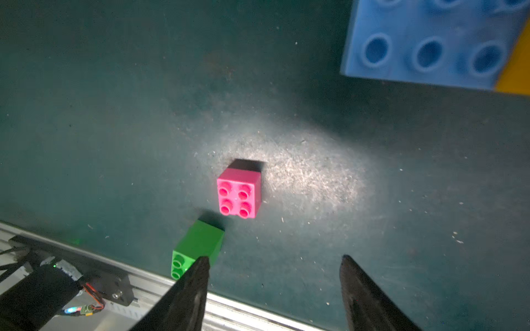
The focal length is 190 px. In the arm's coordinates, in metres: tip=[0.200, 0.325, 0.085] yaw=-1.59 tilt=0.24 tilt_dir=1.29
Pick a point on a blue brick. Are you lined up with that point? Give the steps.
Blue brick: at (428, 42)
Spot straight below the gripper: (289, 190)
Gap right in the image ≈ 0.049 m
Gap up in the image ≈ 0.094 m
Image right, in the arm's axes = (cos(yaw), sin(yaw)) = (cos(-1.59), sin(-1.59)) = (-0.019, -1.000)
Image up, in the arm's axes = (-sin(yaw), cos(yaw)) = (1.000, -0.019)
Move = gap right × image right + gap up × image up = 0.049 × (-0.019, -1.000) + 0.094 × (1.000, -0.019) = (0.093, -0.051) m
Target = tip + move = (0.200, 0.325) + (0.093, -0.051) = (0.293, 0.274) m
Distance to move = √(0.093² + (-0.051)²) = 0.106 m
Lined up (within 0.02 m)? 0.106 ≥ 0.02, so no
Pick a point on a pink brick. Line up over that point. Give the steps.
Pink brick: at (238, 183)
Spot straight below the gripper: (289, 190)
Gap right in the image ≈ -0.037 m
Gap up in the image ≈ 0.013 m
Image right, in the arm's axes = (cos(yaw), sin(yaw)) = (cos(-1.59), sin(-1.59)) = (-0.019, -1.000)
Image up, in the arm's axes = (-sin(yaw), cos(yaw)) = (1.000, -0.019)
Move = gap right × image right + gap up × image up = -0.037 × (-0.019, -1.000) + 0.013 × (1.000, -0.019) = (0.014, 0.037) m
Target = tip + move = (0.200, 0.325) + (0.014, 0.037) = (0.214, 0.362) m
Distance to move = √(0.014² + 0.037²) = 0.040 m
Lined up to begin with (within 0.02 m)? 0.040 ≥ 0.02, so no
